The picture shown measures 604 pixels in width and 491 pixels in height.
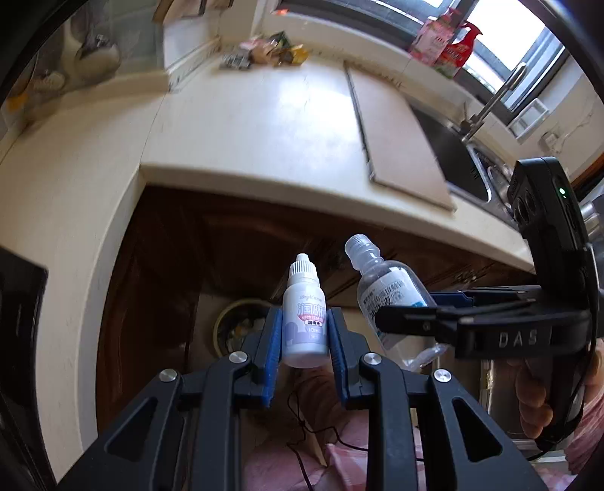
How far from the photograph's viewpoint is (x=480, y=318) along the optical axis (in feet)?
0.292

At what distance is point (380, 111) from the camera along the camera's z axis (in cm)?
37.7

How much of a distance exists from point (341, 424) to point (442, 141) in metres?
0.795

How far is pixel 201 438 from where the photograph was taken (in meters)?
0.044

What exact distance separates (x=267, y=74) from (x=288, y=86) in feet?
0.208

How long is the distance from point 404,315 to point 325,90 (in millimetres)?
430

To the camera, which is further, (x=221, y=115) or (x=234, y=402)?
(x=221, y=115)

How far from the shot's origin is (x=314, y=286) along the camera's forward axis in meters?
0.129

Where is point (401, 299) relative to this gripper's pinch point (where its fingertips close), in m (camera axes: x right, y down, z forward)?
(0.071, -0.004, 0.021)

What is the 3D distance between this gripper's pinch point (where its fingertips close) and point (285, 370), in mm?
808

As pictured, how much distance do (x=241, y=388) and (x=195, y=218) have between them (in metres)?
0.323

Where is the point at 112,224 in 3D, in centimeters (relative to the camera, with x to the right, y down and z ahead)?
(-19.1, -3.2, 17.9)

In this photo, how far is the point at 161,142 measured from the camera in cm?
23.0

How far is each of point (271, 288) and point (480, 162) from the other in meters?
0.762

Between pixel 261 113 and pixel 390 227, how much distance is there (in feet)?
0.816

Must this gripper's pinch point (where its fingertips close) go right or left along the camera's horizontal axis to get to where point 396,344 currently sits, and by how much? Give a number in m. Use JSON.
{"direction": "right", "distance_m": 0.069}

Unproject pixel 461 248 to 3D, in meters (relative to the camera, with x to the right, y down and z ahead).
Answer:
(0.290, -0.013, 0.348)

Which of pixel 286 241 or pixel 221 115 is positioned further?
pixel 286 241

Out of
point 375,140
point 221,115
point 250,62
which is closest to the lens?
point 221,115

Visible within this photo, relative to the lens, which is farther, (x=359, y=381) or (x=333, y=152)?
(x=333, y=152)

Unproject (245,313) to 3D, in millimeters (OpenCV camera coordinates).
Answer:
(-187, 199, 771)

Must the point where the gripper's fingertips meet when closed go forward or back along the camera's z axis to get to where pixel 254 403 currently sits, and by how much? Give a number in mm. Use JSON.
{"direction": "back", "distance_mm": 63}

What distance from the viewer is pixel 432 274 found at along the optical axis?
1.684 feet

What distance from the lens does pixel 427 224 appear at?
0.296 meters

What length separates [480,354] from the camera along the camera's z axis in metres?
0.081

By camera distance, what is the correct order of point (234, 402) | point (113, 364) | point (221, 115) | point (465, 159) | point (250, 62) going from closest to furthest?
point (234, 402), point (113, 364), point (221, 115), point (250, 62), point (465, 159)

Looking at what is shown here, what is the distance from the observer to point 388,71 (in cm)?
49.5
